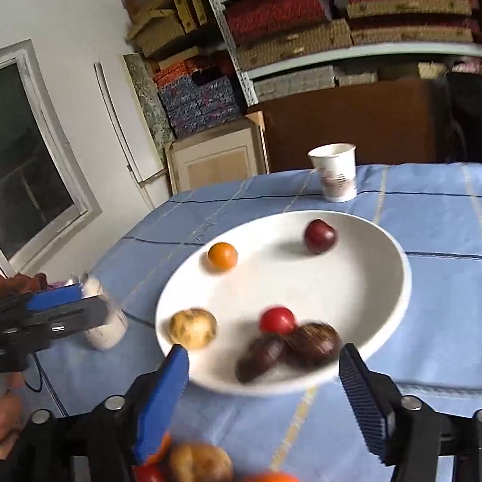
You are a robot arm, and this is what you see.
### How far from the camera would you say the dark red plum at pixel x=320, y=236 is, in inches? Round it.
12 inches or so.

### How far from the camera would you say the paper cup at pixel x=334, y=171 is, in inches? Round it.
15 inches or so.

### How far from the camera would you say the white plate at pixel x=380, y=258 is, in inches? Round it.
10 inches or so.

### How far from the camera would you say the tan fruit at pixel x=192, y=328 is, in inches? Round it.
9 inches or so.

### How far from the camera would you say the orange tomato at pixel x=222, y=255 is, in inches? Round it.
13 inches or so.

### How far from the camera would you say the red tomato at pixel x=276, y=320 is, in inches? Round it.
9 inches or so.

